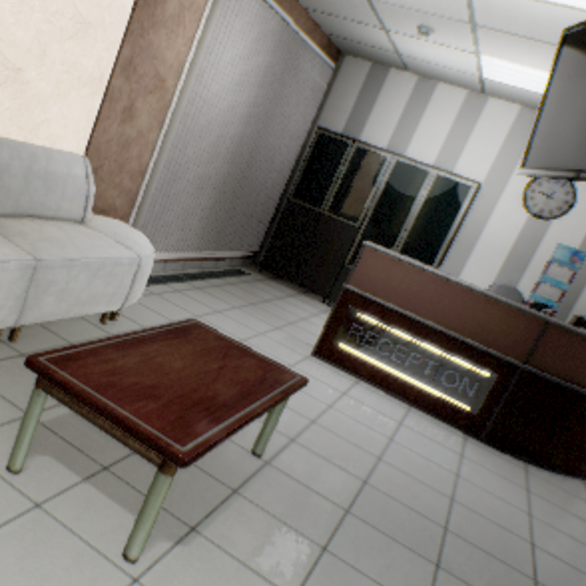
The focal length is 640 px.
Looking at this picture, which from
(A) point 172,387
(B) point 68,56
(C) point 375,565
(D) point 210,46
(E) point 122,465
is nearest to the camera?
(A) point 172,387

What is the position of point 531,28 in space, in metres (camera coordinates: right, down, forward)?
(1.86, -2.16, 5.78)

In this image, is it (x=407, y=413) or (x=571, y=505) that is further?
(x=407, y=413)

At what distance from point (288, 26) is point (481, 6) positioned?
7.37ft

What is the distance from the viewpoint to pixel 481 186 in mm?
9124

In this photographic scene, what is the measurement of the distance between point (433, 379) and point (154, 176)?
123 inches

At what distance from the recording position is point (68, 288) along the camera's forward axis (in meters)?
3.90

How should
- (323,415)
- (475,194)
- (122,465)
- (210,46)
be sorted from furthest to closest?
1. (475,194)
2. (210,46)
3. (323,415)
4. (122,465)

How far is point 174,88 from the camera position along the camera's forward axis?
5.79m

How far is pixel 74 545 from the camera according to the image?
7.61 feet

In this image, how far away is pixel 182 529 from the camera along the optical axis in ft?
9.03

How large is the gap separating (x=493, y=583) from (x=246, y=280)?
5553mm

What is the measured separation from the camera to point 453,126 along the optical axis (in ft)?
30.1

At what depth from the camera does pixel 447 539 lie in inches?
153

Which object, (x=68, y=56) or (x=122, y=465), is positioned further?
(x=68, y=56)

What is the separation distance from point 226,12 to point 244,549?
15.7 feet

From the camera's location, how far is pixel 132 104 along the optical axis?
5.28 metres

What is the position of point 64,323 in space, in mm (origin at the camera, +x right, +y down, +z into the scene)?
(-1652, 222, 4368)

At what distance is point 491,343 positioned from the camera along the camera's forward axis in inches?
233

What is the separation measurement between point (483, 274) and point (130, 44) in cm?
592

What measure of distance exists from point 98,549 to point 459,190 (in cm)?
723

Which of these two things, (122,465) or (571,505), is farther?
(571,505)

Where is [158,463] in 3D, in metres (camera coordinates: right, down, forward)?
(-0.51, 0.63, 2.32)
